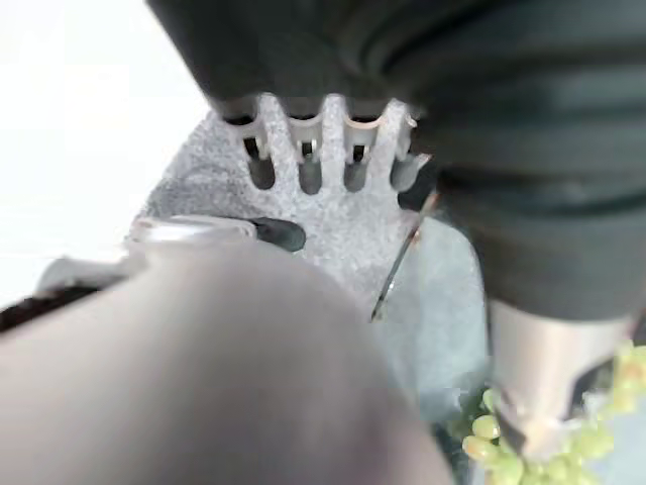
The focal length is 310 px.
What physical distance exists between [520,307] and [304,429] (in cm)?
7.9

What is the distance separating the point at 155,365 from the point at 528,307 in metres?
0.085

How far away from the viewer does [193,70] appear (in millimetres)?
85

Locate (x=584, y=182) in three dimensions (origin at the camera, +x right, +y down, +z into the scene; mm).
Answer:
(34, -11, 42)

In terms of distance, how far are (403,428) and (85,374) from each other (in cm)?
10.2

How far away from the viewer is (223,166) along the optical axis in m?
0.600

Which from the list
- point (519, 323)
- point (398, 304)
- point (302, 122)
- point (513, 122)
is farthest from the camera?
point (398, 304)

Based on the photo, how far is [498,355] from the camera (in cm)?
7.8

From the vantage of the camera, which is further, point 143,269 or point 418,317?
point 418,317

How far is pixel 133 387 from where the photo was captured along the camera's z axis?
0.100 metres

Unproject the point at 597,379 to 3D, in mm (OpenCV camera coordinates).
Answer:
(60, 26, 72)

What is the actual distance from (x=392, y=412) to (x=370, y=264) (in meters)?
0.550

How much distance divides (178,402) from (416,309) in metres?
0.588

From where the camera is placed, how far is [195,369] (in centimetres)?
8.0

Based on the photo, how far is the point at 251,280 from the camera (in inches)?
4.30

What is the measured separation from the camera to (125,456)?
8.8 centimetres

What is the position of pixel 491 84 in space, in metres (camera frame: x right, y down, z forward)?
(0.020, -0.022, 0.040)

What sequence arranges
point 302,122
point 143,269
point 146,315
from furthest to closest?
point 302,122, point 143,269, point 146,315

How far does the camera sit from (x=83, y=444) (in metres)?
0.087

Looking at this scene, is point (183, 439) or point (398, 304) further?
point (398, 304)

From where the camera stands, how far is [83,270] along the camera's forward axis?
104 millimetres

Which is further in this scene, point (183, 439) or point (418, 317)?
point (418, 317)
